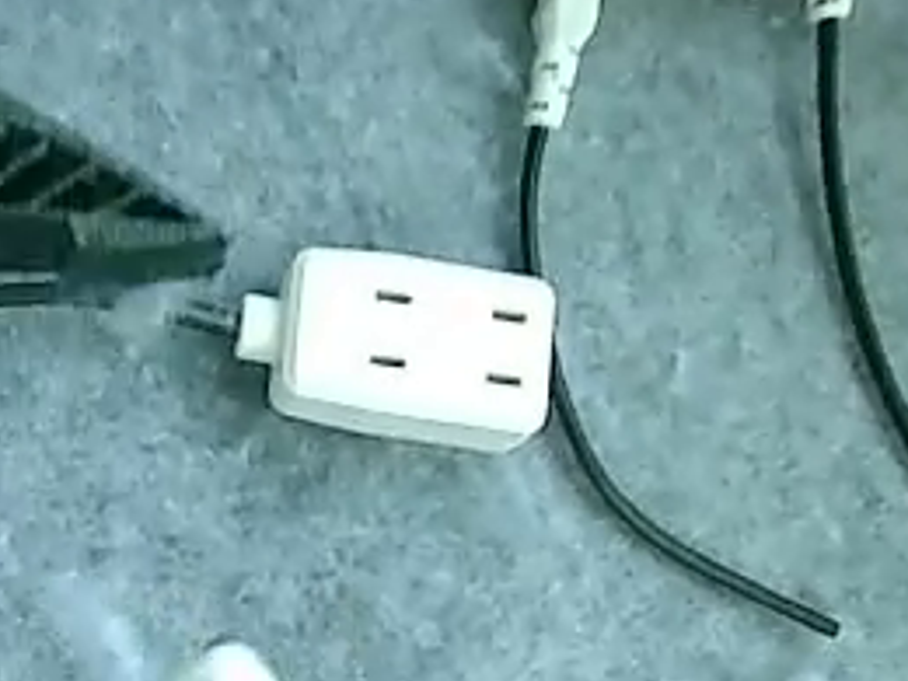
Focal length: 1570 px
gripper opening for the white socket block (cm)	3.4
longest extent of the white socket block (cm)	5.7
